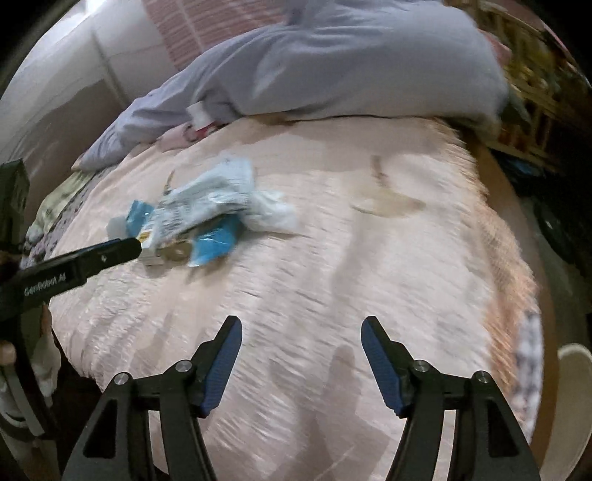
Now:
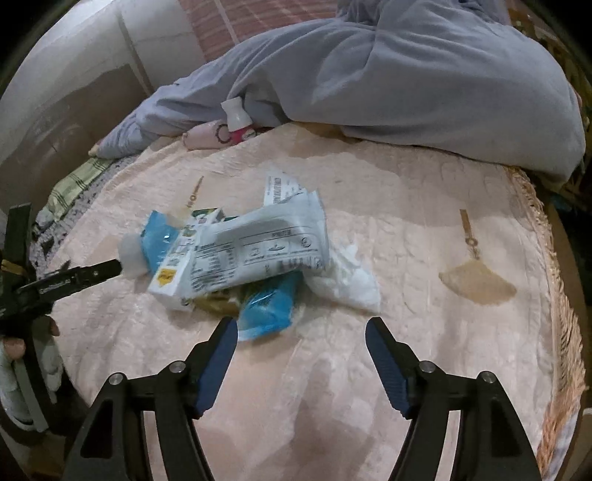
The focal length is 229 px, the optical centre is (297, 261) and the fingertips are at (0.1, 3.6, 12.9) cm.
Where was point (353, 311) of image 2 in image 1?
[276, 235]
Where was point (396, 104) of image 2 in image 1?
[312, 86]
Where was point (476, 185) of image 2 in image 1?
[389, 135]
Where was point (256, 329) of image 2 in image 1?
[205, 256]
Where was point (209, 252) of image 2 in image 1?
[173, 207]
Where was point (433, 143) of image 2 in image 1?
[349, 111]
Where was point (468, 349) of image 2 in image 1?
[374, 251]
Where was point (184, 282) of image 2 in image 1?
[156, 234]
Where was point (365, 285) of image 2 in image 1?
[283, 215]
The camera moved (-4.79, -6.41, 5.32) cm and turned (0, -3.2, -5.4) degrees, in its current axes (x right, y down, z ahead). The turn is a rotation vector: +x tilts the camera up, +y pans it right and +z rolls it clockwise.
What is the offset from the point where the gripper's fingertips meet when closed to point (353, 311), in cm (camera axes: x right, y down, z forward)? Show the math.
Match in image 1: (276, 235)
Lens distortion: small
With the camera's turn undone = (276, 235) rotated by (0, 3.2, 5.4) degrees = (291, 234)
Disparity in y = 234 - 311 = -77 px
Pixels from centre = 234 - 261 = -27 px
Depth = (focal length * move down - pixels from centre * move ahead) / disparity = (229 * (-6.41) - (-27) * 5.32) / (-77) = (-1467.89 - (-143.64)) / (-77) = -1324.25 / (-77) = 17.2 cm
Right of the camera: about 4.4 cm
Down from the camera: about 3.9 cm
From the fingertips = (right, down, depth) - fingertips = (4.4, 3.9, 17.2) - (0.1, 3.6, 12.9) = (4.3, 0.3, 4.3) cm
Between the fingers? no
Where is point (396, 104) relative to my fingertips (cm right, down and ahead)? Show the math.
Match in image 1: (312, 86)
Lens distortion: too large to triangulate
Estimated depth: about 17.7 cm
Right of the camera: about 10.1 cm
Down from the camera: about -16.1 cm
From the fingertips = (right, down, depth) - fingertips = (10.1, -16.1, 17.7) - (0.1, 3.6, 12.9) = (10.0, -19.7, 4.8) cm
Between the fingers? no
